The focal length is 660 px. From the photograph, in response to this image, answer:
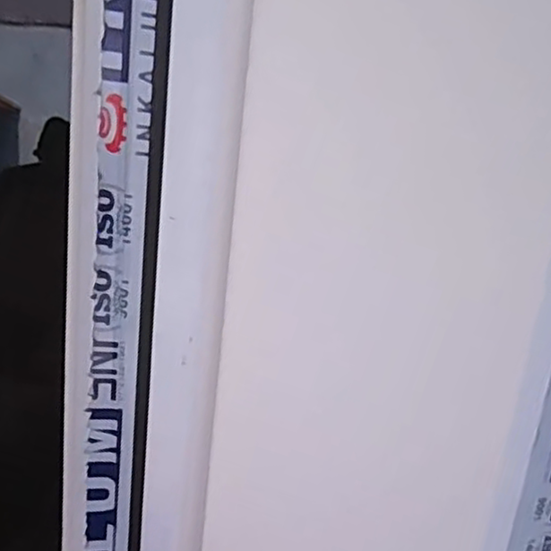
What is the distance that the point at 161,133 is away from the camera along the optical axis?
1.282ft

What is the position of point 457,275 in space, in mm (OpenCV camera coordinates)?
(138, 3, 513)

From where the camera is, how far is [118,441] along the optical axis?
408mm

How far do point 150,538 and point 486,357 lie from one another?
0.916ft

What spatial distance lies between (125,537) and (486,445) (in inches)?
10.83

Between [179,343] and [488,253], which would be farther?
[488,253]

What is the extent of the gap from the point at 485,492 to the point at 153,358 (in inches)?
10.84

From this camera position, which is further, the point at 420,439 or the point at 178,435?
the point at 420,439

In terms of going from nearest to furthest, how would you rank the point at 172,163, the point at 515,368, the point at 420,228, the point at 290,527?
1. the point at 172,163
2. the point at 515,368
3. the point at 420,228
4. the point at 290,527

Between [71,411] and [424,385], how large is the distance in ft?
0.922

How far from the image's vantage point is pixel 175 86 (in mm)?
390

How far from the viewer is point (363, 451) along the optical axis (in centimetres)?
56.2

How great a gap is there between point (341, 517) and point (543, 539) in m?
0.187

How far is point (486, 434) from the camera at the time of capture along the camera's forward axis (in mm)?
495

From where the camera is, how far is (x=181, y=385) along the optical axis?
0.420m

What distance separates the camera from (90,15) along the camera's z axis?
37.1 cm

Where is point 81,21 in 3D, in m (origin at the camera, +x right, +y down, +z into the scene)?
(-0.104, -0.133, 0.374)

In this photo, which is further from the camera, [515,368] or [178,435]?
[515,368]

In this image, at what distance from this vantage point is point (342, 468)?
0.571m

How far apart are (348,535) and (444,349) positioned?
0.625ft

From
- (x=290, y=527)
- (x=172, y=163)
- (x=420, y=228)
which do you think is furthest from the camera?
(x=290, y=527)

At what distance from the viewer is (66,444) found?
1.349 ft

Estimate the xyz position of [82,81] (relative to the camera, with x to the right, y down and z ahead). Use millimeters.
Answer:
(-106, -104, 377)
